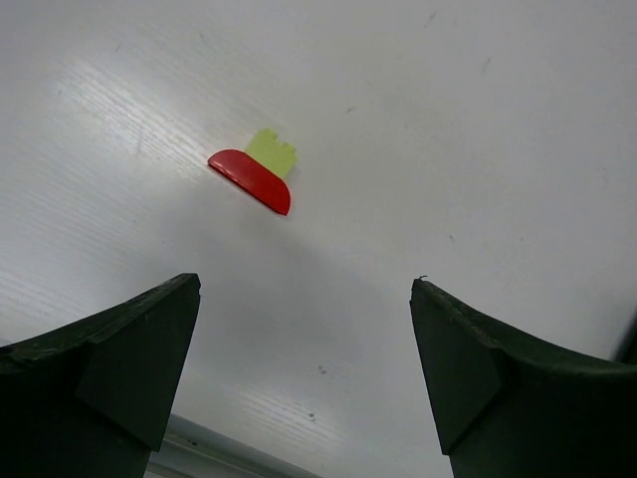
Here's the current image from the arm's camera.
From where the picture was taken, the pale green brick at (271, 151) is about 10.3 in away.
From where the picture was taken, the spot at (362, 460) is about 13.8 in away.
From where the picture was taken, the spot at (201, 342) is about 11.6 in away.
From where the picture was taken, the spot at (394, 104) is about 12.5 in away.
From where the picture was taken, the spot at (294, 46) is about 11.4 in away.
From where the picture was taken, the spot at (80, 400) is about 3.1 in away.
Along the camera's viewing axis, the spot at (132, 332) is 3.9 in out.
The spot at (346, 25) is at a depth of 11.7 in.
